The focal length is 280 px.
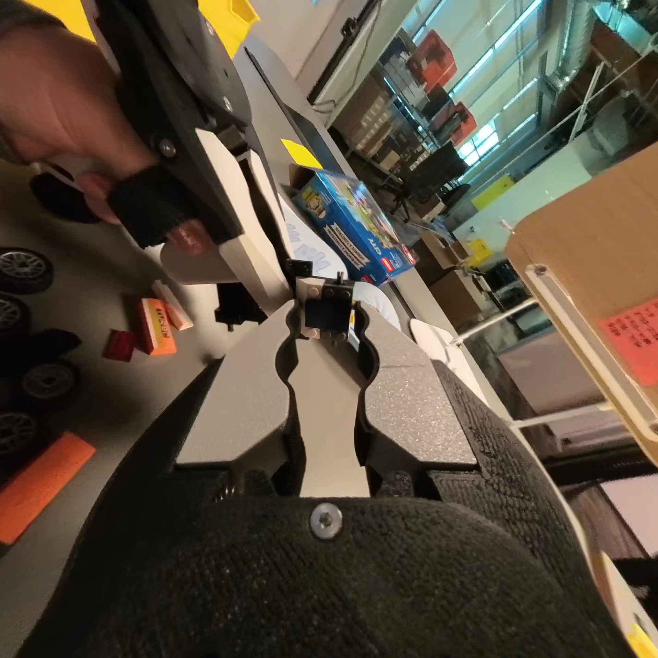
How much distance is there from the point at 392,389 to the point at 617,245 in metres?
0.402

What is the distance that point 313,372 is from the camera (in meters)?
0.229

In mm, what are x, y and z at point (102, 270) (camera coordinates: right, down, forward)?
(-128, -33, 156)

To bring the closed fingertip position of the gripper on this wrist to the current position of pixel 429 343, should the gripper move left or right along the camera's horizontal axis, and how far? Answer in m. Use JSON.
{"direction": "right", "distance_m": 0.153}

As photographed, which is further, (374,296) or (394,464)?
(374,296)

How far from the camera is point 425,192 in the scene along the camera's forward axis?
11.563ft

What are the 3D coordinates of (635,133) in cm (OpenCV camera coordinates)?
(473.7, -301.6, 426.6)

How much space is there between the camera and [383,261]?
34.4 centimetres

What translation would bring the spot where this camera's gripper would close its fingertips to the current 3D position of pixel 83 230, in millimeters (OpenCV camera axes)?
(-142, -44, 7)

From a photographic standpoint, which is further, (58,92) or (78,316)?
(78,316)

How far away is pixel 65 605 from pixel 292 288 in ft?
0.425

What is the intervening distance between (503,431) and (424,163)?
3.969 metres

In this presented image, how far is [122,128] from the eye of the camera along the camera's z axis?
0.344 feet

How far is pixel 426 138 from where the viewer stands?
4012 mm

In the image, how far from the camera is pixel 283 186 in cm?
35.9

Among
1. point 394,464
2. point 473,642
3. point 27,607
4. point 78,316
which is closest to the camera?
point 473,642

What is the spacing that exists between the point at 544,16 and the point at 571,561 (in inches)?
265.92

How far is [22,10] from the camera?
0.334 feet

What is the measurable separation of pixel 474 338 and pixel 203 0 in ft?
12.070

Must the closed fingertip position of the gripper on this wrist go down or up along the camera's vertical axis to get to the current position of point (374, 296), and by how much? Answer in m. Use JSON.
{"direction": "up", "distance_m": 0.022}

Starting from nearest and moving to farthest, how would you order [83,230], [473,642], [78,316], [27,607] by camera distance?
[473,642], [27,607], [78,316], [83,230]

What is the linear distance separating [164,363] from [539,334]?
13.573ft

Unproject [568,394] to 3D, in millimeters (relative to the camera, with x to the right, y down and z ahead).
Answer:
(2859, 779, 3292)

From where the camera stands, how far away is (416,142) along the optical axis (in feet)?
13.159

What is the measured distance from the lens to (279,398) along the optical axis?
0.080 m

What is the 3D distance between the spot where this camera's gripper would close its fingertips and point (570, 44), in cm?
622.8

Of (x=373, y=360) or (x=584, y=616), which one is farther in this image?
(x=373, y=360)
